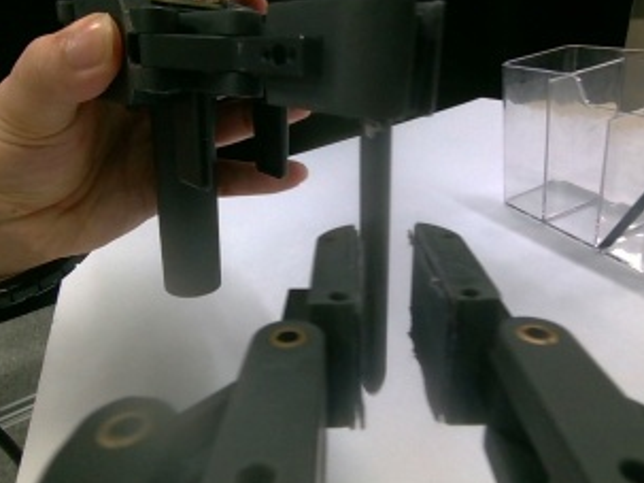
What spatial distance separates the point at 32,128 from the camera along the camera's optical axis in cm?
15.1

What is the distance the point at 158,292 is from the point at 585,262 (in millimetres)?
270

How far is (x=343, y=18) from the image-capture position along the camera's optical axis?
3.69 inches

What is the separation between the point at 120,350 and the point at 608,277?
0.913 ft

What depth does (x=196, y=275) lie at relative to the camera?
0.19m

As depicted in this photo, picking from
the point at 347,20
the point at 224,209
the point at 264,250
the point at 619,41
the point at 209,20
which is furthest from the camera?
the point at 619,41

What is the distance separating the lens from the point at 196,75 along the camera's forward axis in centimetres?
12.1

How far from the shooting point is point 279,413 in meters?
0.05

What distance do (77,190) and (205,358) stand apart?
11.1 centimetres

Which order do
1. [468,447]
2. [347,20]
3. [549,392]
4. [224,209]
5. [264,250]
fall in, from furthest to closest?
[224,209] → [264,250] → [468,447] → [347,20] → [549,392]

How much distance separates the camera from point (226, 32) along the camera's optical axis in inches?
4.40

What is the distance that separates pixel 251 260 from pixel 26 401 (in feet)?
4.00

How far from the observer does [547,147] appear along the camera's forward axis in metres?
0.27

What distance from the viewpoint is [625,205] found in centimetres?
24.0

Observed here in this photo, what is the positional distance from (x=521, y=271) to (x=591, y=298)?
4.1cm

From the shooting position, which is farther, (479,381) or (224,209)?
(224,209)

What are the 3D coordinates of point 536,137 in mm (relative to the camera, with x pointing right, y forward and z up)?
(133, 278, 65)

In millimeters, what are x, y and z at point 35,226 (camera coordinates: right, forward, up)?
(-114, 188, 6)

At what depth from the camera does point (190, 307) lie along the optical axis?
29.5 cm

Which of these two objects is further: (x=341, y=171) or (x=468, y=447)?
(x=341, y=171)

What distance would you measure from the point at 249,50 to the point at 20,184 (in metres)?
0.11

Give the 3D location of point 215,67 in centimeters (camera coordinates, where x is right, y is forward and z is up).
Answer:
(-2.5, 11.1, 4.2)

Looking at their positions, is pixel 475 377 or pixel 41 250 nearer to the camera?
pixel 475 377
